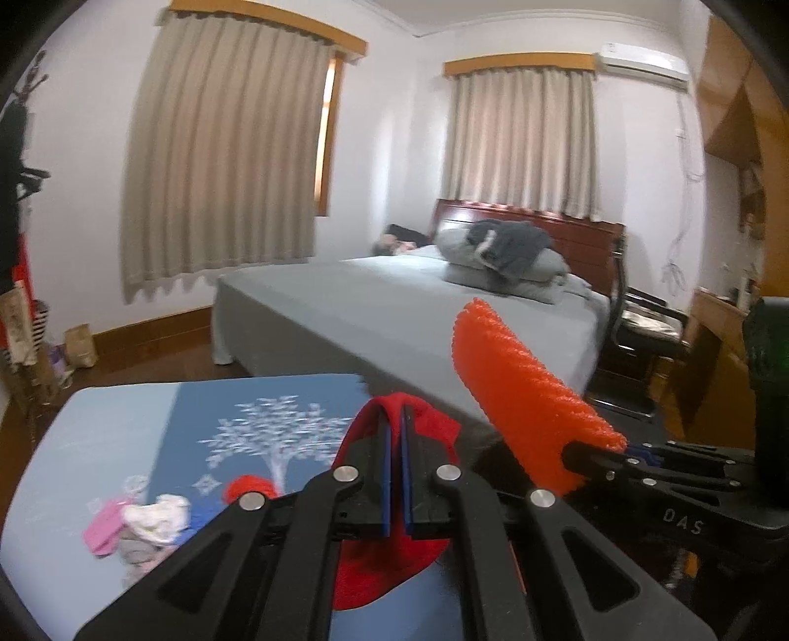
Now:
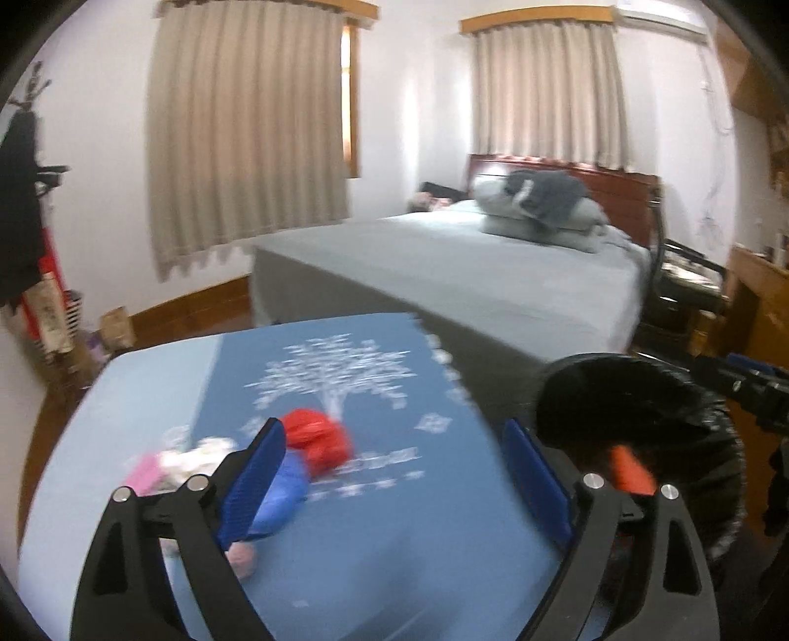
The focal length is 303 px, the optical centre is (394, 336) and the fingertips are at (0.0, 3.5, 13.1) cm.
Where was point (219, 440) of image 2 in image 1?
[175, 497]
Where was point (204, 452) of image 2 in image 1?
[162, 507]
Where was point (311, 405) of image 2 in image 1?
[258, 469]
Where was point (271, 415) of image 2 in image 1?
[222, 475]
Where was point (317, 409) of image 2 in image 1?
[262, 475]
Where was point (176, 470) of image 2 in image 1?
[139, 523]
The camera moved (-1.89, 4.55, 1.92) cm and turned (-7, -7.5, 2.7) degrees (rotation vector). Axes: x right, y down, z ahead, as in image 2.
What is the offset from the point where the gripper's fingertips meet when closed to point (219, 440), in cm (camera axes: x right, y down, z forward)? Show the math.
In image 1: (175, 497)
Lens distortion: too large to triangulate
Depth ≈ 23.4 cm
Right of the camera ≈ -16.2 cm
Down from the camera ≈ 9.6 cm
From the fingertips = (right, down, depth) − fingertips = (-16.2, 9.6, 23.4) − (0.0, 3.5, 13.1) = (-16.2, 6.1, 10.3) cm
If I closed now, would that point be between the fingertips? no
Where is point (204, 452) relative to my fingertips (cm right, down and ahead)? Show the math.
In image 1: (162, 507)
Lens distortion: too large to triangulate
Depth ≈ 20.9 cm
Right of the camera ≈ -16.4 cm
Down from the camera ≈ 10.0 cm
From the fingertips = (right, down, depth) − fingertips = (-16.4, 10.0, 20.9) − (0.0, 3.5, 13.1) = (-16.4, 6.5, 7.8) cm
If I closed now, would that point be between the fingertips? no
